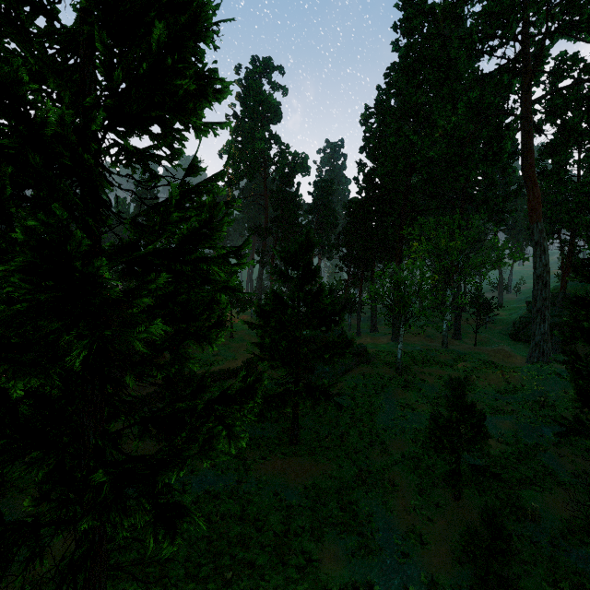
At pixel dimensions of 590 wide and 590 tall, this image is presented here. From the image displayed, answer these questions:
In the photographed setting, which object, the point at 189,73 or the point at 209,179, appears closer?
the point at 189,73

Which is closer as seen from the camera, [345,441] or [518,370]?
[345,441]

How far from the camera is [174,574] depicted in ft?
38.9

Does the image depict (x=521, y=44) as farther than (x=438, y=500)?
Yes

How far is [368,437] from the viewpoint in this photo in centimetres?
2006

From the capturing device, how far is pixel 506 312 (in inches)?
2336

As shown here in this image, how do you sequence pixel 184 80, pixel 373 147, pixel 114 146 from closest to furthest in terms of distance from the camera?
pixel 184 80 < pixel 114 146 < pixel 373 147

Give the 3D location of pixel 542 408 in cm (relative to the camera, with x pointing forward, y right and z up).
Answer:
(2267, 1902, -875)

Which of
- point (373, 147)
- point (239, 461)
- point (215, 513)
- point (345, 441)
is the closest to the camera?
point (215, 513)

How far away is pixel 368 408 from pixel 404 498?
26.2 feet

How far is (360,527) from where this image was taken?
14.1 m

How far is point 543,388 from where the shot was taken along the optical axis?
80.4 feet

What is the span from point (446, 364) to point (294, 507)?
2314cm

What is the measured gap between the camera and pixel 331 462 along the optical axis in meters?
18.4

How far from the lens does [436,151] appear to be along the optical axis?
34.2 m

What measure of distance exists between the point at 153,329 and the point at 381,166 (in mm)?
45395

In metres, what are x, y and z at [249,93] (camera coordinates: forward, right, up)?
(61.97, -9.59, 42.31)

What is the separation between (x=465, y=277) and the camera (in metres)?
35.5

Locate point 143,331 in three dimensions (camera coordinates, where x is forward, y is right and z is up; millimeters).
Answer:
(3871, -1990, -478)

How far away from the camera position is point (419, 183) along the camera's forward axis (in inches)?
1341

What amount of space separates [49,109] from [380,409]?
23948mm

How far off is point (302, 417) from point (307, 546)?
9.56 m

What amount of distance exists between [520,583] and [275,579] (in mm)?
9290
